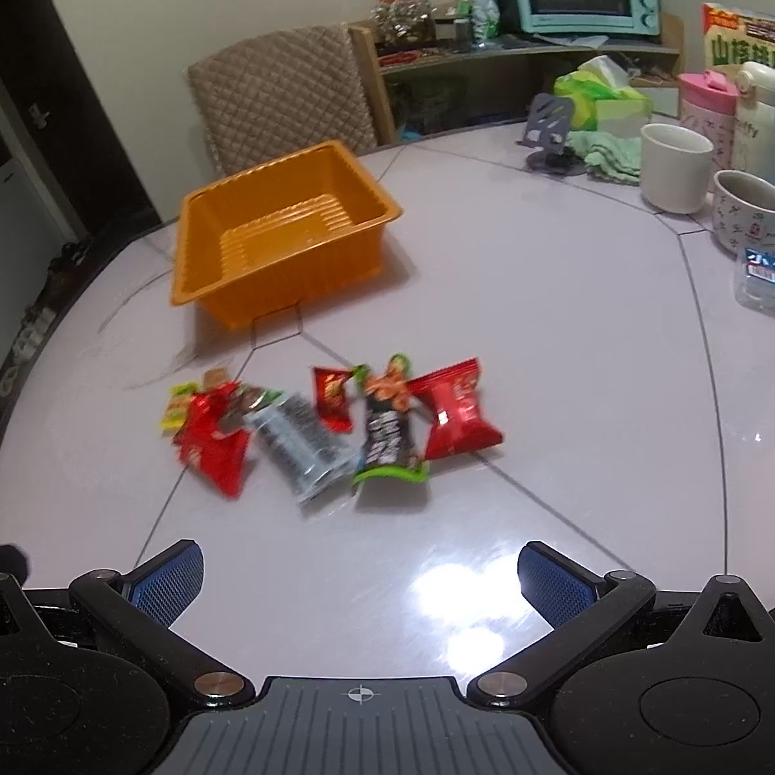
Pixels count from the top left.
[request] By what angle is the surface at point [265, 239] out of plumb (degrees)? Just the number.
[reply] 89
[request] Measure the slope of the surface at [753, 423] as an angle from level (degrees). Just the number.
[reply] 0
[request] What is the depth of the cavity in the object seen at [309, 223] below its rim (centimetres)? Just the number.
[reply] 6.6
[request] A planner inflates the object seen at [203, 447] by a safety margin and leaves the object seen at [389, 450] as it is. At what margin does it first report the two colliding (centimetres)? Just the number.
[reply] 8.1
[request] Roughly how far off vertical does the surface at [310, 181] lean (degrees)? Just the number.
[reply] 15
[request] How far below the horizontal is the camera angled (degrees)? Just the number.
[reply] 47
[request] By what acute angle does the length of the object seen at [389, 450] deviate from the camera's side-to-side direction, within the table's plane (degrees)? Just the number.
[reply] 89
